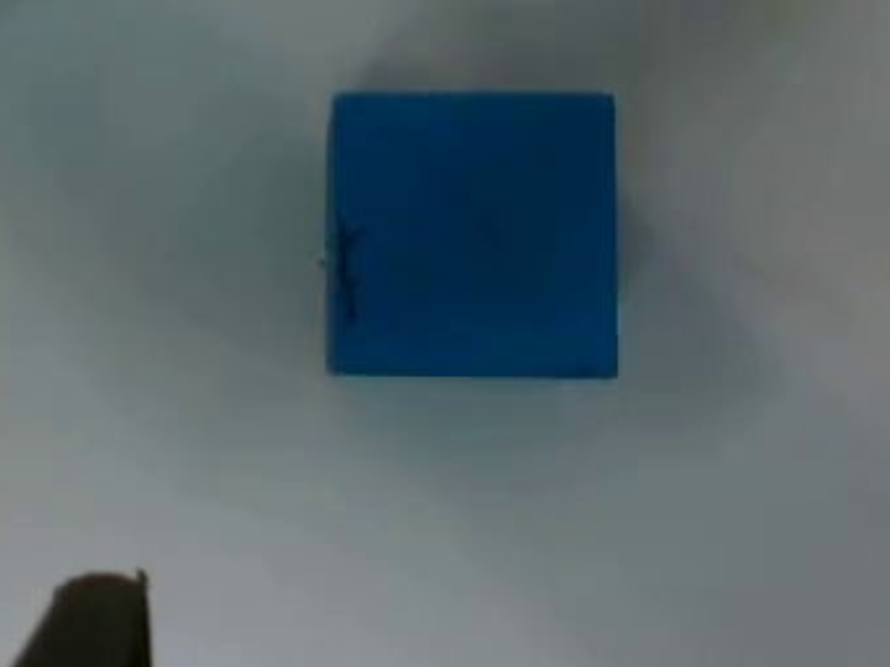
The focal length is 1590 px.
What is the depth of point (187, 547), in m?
0.319
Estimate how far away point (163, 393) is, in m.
0.322
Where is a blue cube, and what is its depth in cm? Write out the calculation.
Location: (472, 202)
Opposite edges: (328, 236), (616, 236)
Apparent size = 616 - 328 = 288 px
Actual size: about 4.9 cm
Distance from the camera = focal length * actual size / apparent size = 1590 * 4.9 / 288 = 27.1 cm
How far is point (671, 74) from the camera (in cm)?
32.2
